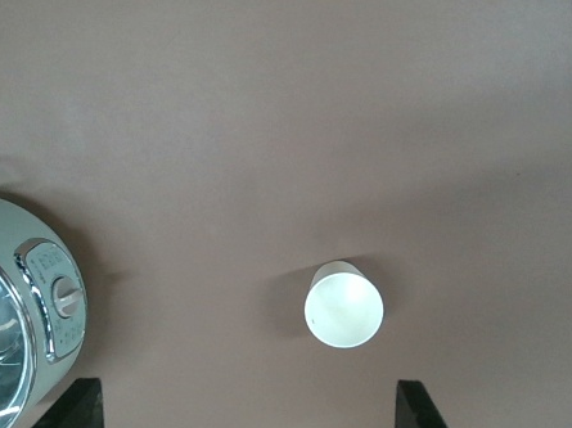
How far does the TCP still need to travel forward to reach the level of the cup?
324 millimetres
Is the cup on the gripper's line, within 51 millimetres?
No
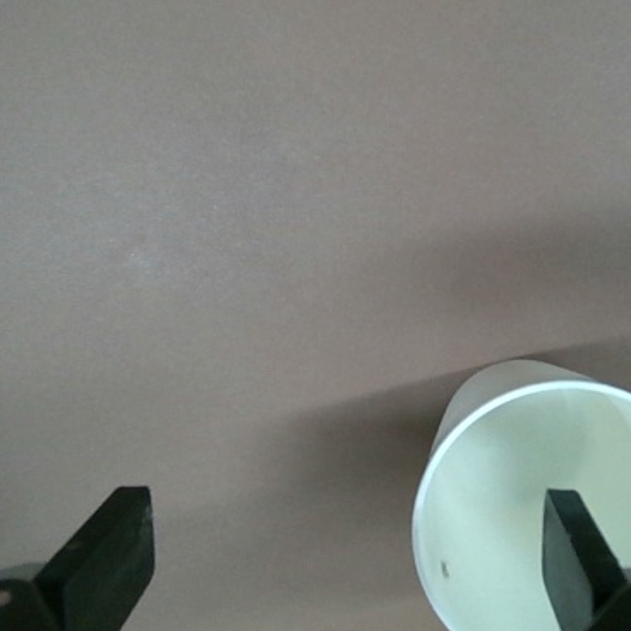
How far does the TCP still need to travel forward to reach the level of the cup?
77 millimetres
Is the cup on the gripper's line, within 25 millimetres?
No
